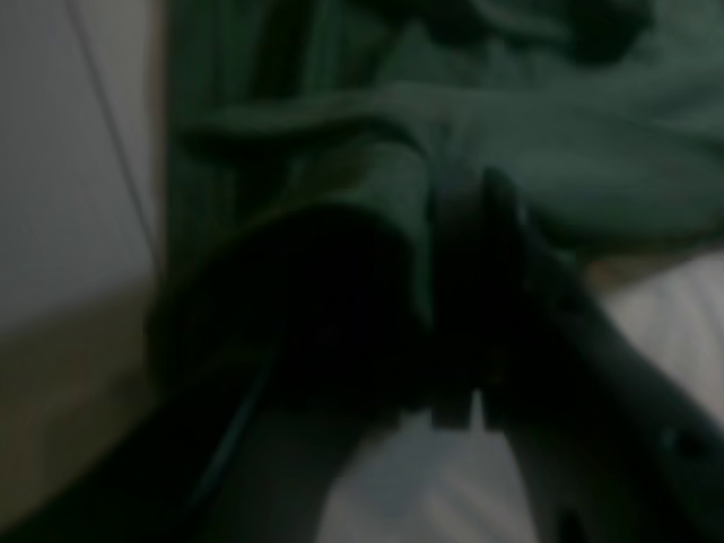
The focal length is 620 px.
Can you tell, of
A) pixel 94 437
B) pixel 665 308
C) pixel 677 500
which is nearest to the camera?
pixel 677 500

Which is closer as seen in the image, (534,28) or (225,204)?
(225,204)

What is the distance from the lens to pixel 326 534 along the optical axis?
19.2 cm

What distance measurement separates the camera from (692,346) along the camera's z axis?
11.06 inches

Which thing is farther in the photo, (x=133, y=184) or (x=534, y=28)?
(x=534, y=28)

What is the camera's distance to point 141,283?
195 millimetres

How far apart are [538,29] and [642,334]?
0.152 meters

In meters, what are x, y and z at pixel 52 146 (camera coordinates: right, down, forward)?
(-0.092, -0.038, 0.198)

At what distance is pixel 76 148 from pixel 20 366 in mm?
67

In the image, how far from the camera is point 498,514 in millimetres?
216

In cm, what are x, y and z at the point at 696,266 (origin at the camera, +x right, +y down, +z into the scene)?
(17.6, -0.2, 30.2)

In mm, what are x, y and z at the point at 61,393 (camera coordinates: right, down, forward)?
(-79, 32, 179)

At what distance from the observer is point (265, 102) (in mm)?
227

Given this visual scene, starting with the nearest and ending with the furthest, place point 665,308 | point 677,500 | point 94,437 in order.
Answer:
1. point 677,500
2. point 94,437
3. point 665,308

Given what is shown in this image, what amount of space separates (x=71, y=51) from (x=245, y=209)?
75mm

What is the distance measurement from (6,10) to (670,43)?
0.339 m

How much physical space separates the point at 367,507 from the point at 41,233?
0.417 feet

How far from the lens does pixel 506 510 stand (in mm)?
217

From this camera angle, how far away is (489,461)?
0.221m

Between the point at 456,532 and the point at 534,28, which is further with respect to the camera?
the point at 534,28

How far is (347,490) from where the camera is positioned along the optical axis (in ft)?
0.652

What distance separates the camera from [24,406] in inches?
6.87

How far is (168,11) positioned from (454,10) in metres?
0.116
